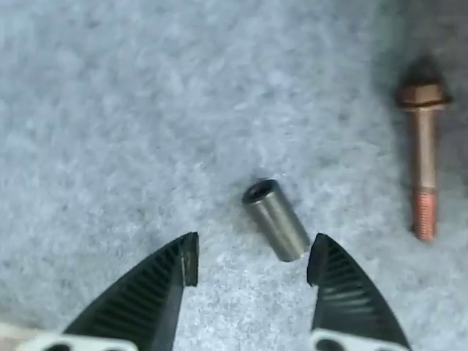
How long do you think the grey metal sleeve is, in centimeters? Tell me briefly. 4.0 centimeters, roughly.
Looking at the picture, what's the actual width of the grey metal sleeve, in centimeters? Tell me briefly. Maybe 1.7 centimeters.
The copper bolt at (420, 145) from the grey metal sleeve at (276, 220), distance, in centimeters? Tell me briefly. It comes to 7.5 centimeters.
